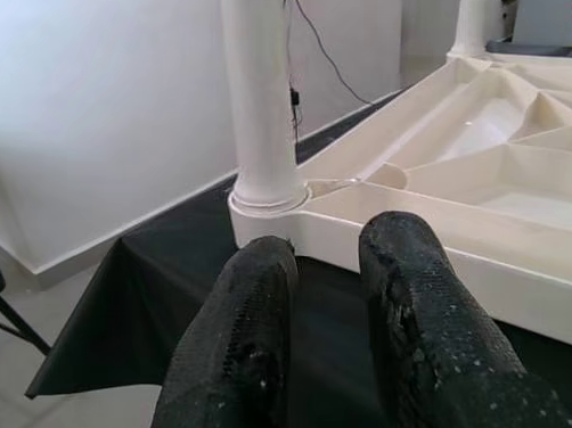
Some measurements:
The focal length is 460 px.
**Question:** Give the 3D distance separating the spot at [439, 309] and the spot at [520, 108].
A. 33.9 cm B. 51.5 cm
**Answer:** B

**Question:** how far apart the spot at [487, 330] and the spot at [341, 224]
A. 12.5 cm B. 66.1 cm C. 21.7 cm D. 37.9 cm
**Answer:** C

**Question:** Estimate the real-world distance between the spot at [524, 272] and the spot at [189, 363].
A. 10.7 cm B. 38.8 cm C. 20.4 cm
**Answer:** C

